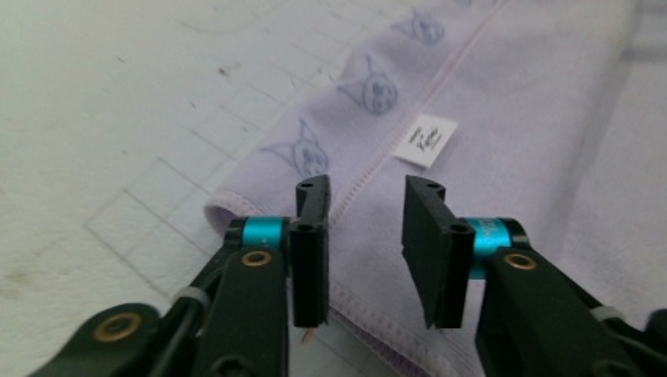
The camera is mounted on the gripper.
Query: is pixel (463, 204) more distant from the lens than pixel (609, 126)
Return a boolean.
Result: False
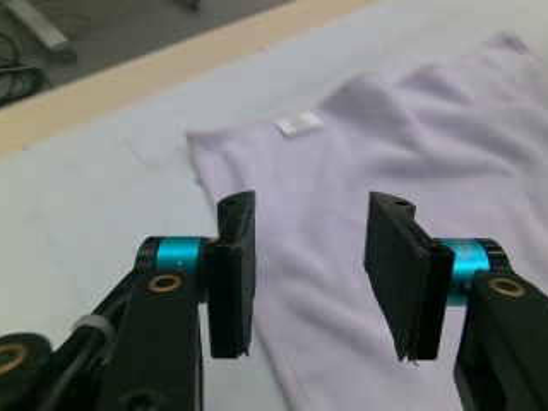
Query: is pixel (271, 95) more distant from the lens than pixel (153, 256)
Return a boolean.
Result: True
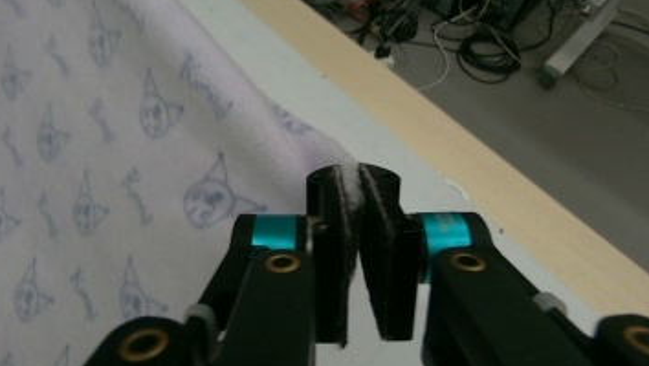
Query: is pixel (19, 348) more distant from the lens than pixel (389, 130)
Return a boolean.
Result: False
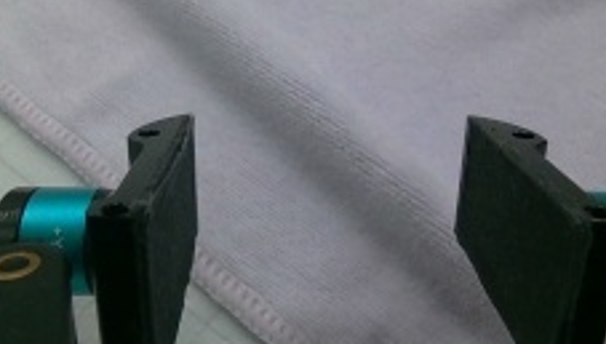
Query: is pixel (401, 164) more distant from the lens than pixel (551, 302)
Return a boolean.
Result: True
